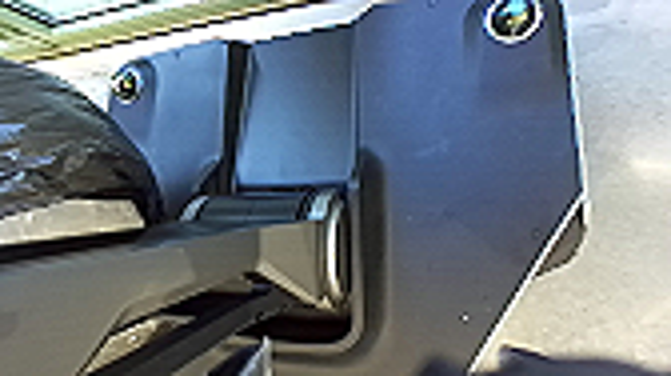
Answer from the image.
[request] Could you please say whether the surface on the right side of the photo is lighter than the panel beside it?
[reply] Yes, the surface on the right is lighter than the panel.
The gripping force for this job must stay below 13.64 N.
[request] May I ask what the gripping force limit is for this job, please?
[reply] Below 13.64 N
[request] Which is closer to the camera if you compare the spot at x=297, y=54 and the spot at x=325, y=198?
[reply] spot at x=325, y=198
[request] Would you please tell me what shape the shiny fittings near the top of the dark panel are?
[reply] The shiny fittings are round.
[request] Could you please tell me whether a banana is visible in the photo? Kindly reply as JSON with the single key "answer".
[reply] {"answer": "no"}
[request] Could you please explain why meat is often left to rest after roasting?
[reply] Resting helps the meat hold on to its juices when it is cut.
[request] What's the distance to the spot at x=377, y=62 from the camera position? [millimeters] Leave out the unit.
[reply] 430
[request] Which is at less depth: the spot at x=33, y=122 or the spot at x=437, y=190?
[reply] spot at x=33, y=122
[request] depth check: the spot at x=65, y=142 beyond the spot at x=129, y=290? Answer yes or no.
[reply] yes
